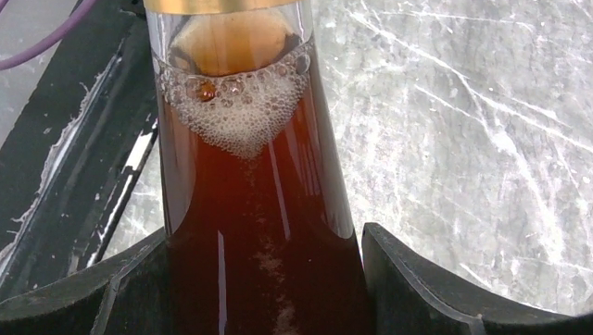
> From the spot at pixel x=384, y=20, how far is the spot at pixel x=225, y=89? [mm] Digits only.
299
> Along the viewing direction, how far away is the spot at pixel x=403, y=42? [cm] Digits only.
34.2
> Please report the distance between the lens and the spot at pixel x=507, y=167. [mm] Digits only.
300
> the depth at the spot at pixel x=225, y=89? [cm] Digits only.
8.8
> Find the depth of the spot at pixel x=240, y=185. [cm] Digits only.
9.5
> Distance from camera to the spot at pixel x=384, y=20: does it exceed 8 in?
yes
